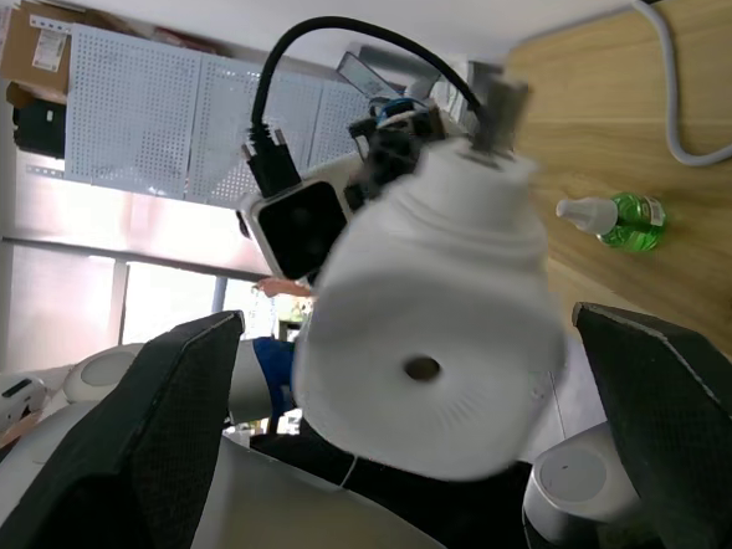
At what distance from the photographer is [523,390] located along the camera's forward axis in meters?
0.103

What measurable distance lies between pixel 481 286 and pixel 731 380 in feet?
0.133

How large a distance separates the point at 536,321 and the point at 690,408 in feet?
0.102

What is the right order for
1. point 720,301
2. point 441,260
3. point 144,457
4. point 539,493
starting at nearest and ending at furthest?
1. point 144,457
2. point 441,260
3. point 720,301
4. point 539,493

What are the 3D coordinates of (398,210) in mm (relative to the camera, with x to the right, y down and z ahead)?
(7, -13, 100)

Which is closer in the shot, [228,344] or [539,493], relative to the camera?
[228,344]

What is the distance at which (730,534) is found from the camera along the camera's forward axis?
6.2 cm

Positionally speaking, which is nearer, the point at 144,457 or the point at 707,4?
the point at 144,457

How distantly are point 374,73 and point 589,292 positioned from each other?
68.3cm

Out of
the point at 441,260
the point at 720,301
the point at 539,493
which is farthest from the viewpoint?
the point at 539,493

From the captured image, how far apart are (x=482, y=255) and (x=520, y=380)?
0.029 m

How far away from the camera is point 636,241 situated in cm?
37.3

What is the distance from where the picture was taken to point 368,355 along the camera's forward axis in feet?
0.351

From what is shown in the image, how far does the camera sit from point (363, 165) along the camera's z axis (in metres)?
0.228

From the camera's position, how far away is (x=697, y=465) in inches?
2.59

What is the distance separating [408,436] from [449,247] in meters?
0.047

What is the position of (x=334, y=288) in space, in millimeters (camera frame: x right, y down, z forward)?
(-6, 3, 99)

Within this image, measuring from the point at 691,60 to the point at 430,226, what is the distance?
0.400 metres

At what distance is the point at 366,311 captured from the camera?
0.328 ft

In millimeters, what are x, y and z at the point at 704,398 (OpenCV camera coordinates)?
(45, 17, 65)

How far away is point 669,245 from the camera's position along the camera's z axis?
37.2 cm

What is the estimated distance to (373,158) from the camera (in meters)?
0.224
